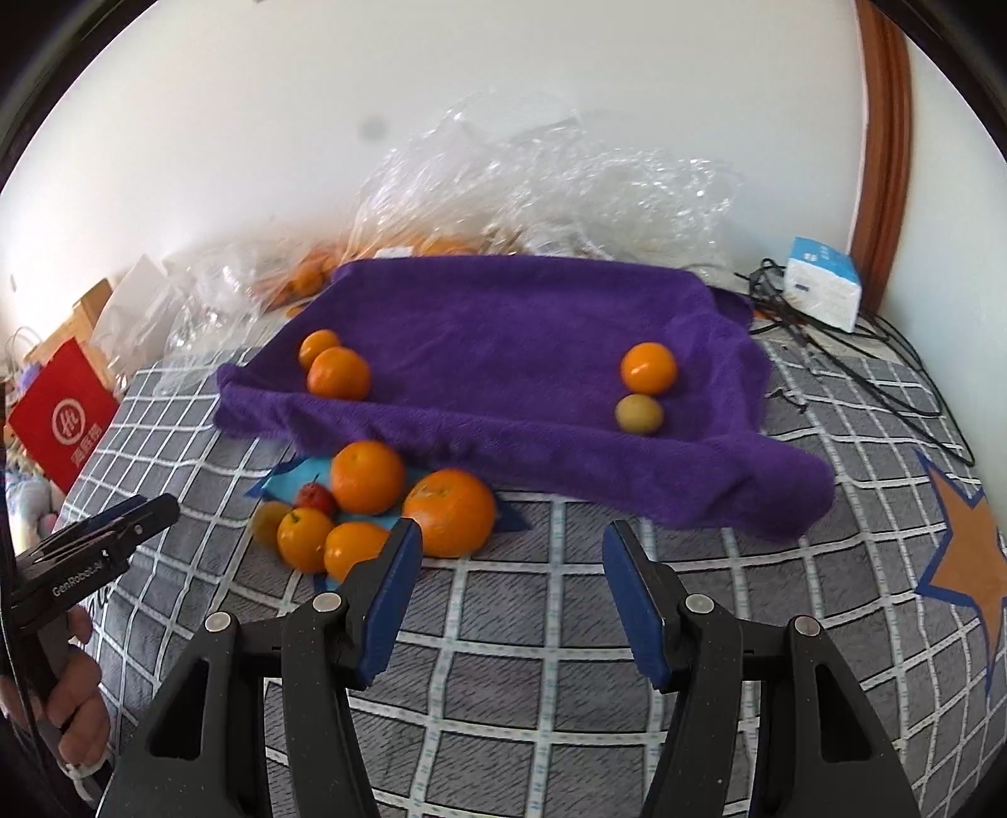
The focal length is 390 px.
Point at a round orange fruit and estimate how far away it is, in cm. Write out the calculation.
Position in the image: (449, 504)
Edge pixels: (430, 474), (473, 552)
Apparent size = √((473 - 430)² + (552 - 474)²) = 89 px
True size ≈ 3.9 cm
Depth = focal length · true size / apparent size = 390 · 3.9 / 89 = 17.1 cm
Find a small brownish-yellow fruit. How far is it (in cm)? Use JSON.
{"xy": [637, 413], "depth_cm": 19.8}
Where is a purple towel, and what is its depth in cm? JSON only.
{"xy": [495, 359], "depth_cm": 26.7}
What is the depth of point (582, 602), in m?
0.151
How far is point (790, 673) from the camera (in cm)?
4.8
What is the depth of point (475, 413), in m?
0.232
